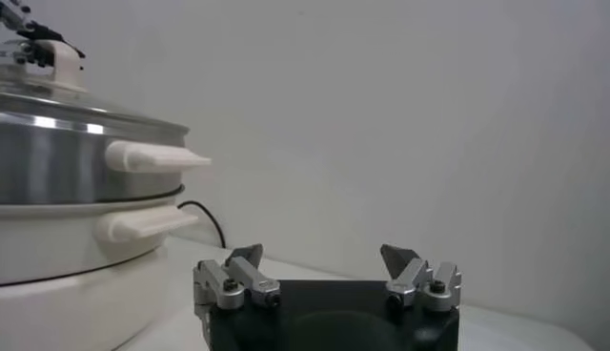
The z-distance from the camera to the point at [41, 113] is 0.21 m.
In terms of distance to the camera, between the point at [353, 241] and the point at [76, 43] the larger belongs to the point at [76, 43].
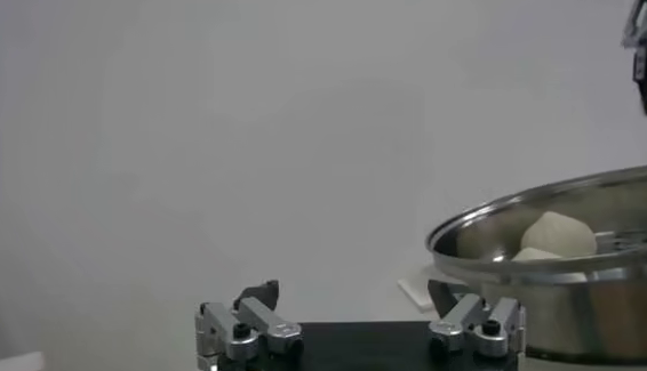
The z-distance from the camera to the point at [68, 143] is 0.64 m.
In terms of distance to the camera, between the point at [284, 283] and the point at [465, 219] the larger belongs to the point at [284, 283].
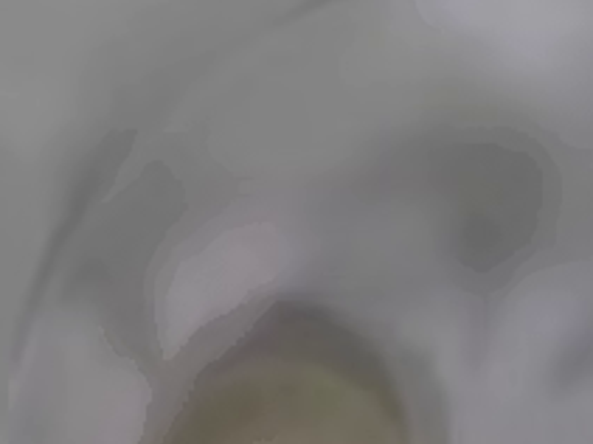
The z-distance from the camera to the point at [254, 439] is 0.26 m.
